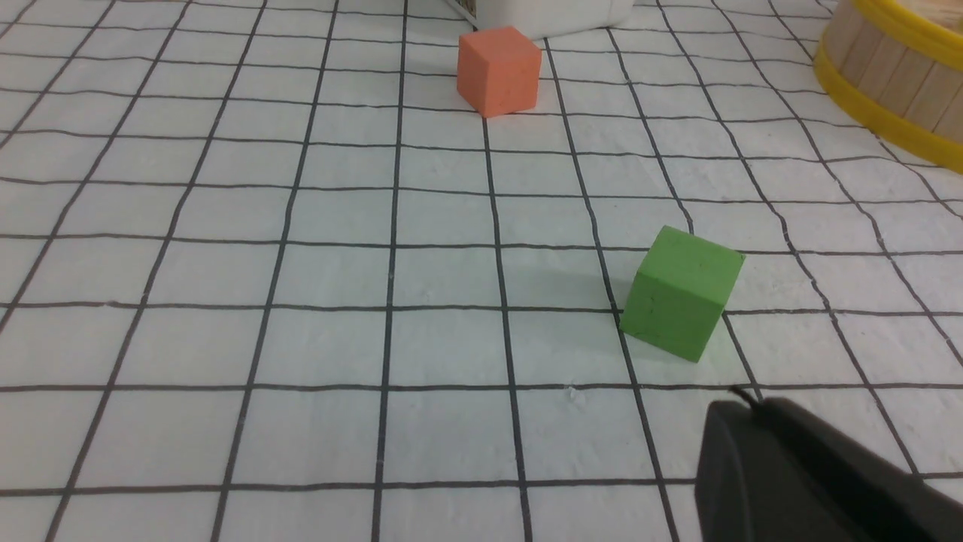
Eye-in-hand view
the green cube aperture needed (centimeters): 4
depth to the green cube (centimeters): 28
